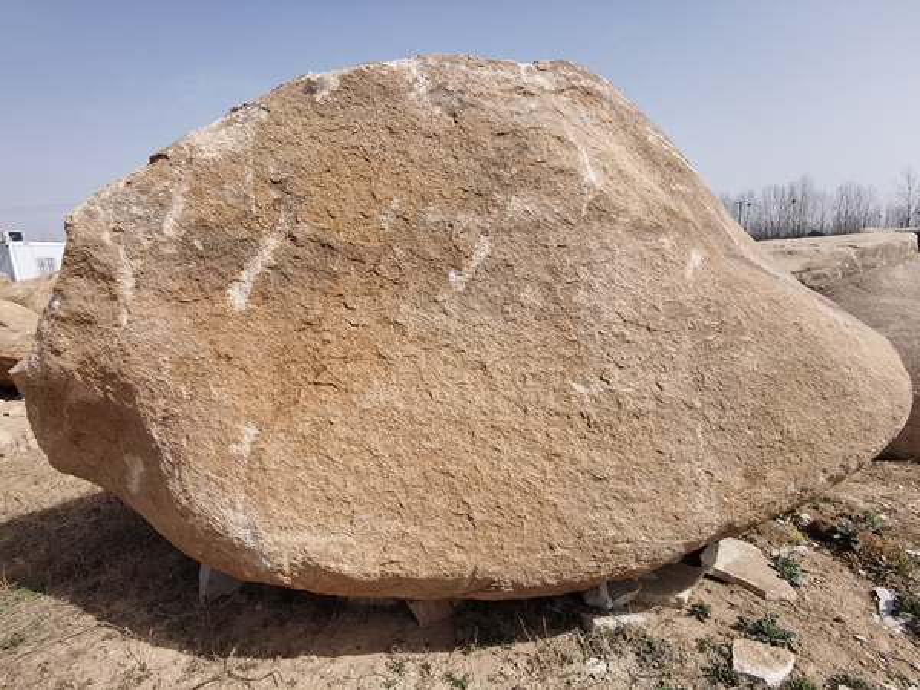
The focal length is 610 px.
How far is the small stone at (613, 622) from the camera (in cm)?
220.5
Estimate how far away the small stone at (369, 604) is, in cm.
235.2
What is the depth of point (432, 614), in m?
2.232
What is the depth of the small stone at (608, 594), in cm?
227.1
